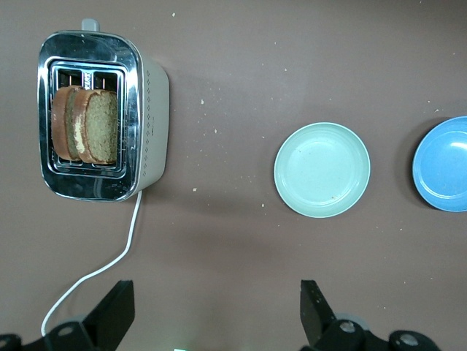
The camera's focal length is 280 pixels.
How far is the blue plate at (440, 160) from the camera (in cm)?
58.0
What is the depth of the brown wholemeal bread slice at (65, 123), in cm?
38.1
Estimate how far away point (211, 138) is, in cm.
59.4
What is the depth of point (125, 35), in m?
0.563
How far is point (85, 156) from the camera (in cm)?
38.6
